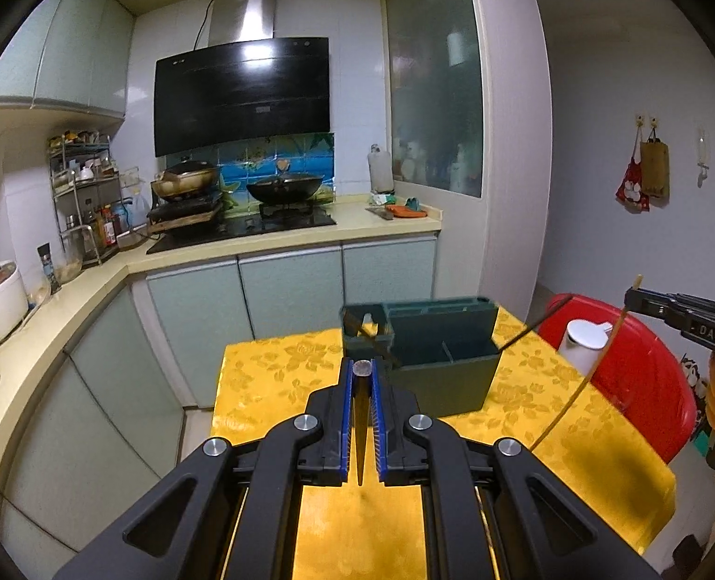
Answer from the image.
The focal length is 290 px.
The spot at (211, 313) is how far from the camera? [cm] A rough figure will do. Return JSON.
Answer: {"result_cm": 96}
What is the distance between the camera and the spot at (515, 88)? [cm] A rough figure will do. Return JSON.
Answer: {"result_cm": 64}
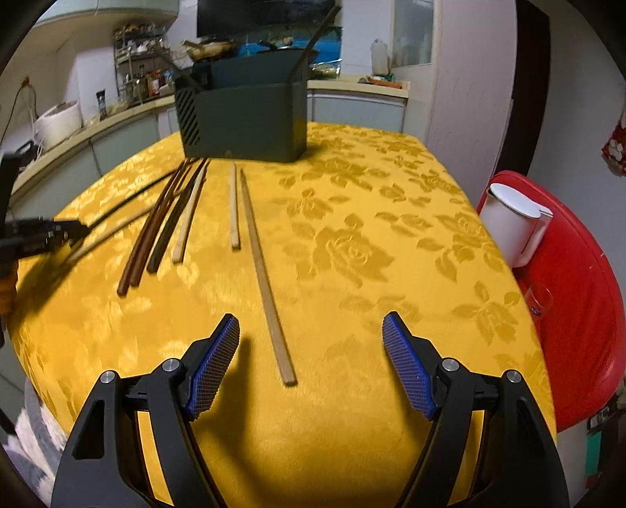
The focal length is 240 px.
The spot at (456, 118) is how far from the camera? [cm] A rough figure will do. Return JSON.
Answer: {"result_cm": 58}
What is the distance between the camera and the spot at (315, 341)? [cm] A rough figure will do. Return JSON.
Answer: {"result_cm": 13}
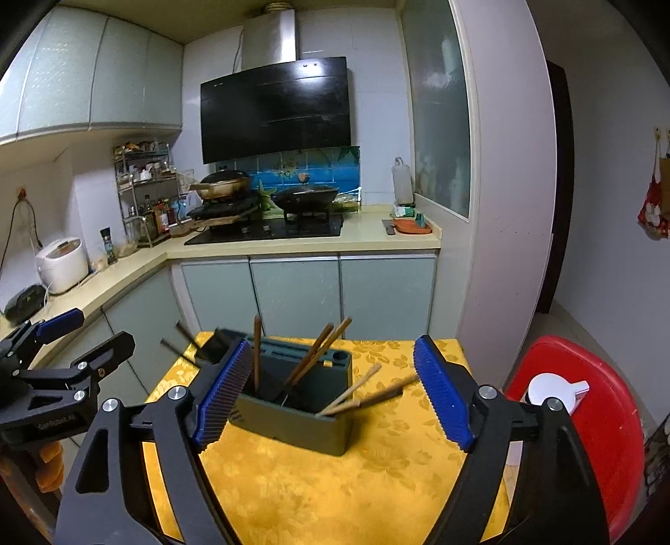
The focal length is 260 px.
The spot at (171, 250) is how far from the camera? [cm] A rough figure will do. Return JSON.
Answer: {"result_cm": 103}
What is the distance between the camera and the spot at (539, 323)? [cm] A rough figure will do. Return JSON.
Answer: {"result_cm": 149}
